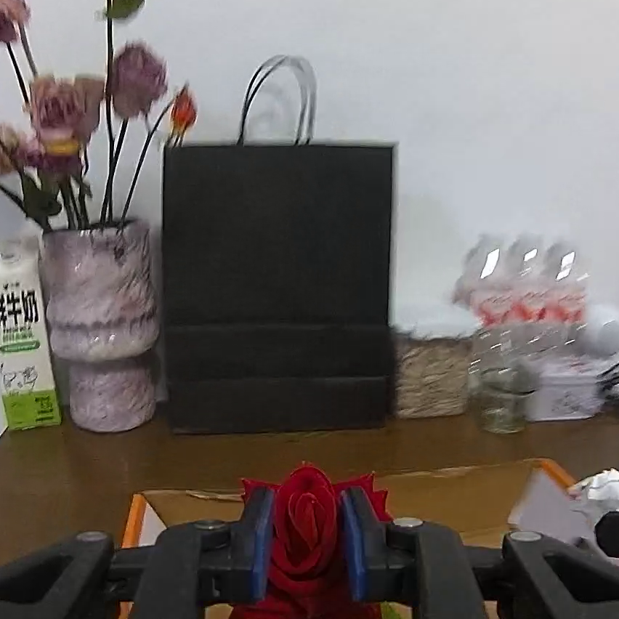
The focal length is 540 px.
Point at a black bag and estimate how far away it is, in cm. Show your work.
Position in the image: (275, 235)
Opposite edges: (163, 244), (390, 244)
Apparent size = 390 - 163 = 227 px
Physical size: about 24.6 cm
Distance = focal length * physical size / apparent size = 540 * 24.6 / 227 = 58.5 cm
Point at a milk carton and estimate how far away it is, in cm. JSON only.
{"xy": [13, 295], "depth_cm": 56.5}
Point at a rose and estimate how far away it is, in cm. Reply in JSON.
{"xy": [65, 107], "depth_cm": 40.3}
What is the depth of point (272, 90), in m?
0.607
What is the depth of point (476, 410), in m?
0.672
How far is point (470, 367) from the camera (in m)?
0.648
